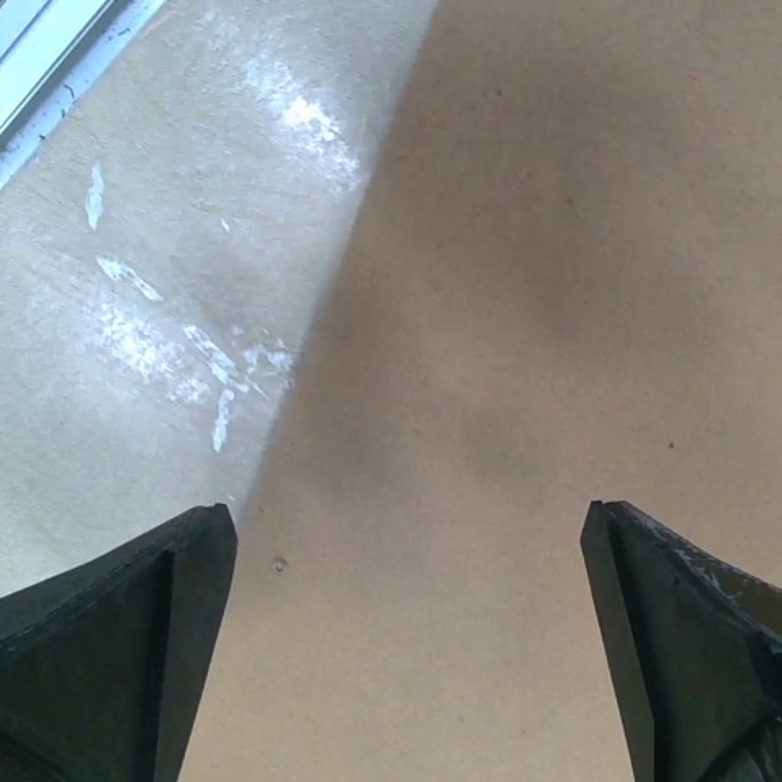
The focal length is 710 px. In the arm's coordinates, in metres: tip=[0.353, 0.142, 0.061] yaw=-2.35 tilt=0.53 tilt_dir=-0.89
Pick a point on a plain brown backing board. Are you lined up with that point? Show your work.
Plain brown backing board: pixel (735, 290)
Where the gripper would land: (408, 438)
Gap right in the image ≈ 0.087 m
Gap up in the image ≈ 0.040 m
Image right, in the arm's axes = (cos(yaw), sin(yaw)) = (cos(-2.35), sin(-2.35)) = (-0.703, -0.711)
Image up, in the arm's axes = (-sin(yaw), cos(yaw)) = (0.711, -0.703)
Move = gap right × image right + gap up × image up = 0.087 × (-0.703, -0.711) + 0.040 × (0.711, -0.703) = (-0.033, -0.090) m
New position = tip + move = (0.353, 0.142) + (-0.033, -0.090) = (0.320, 0.052) m
Distance to move = √((-0.033)² + (-0.090)²) = 0.096 m
Lined up (within 0.02 m)? 0.096 ≥ 0.02, so no
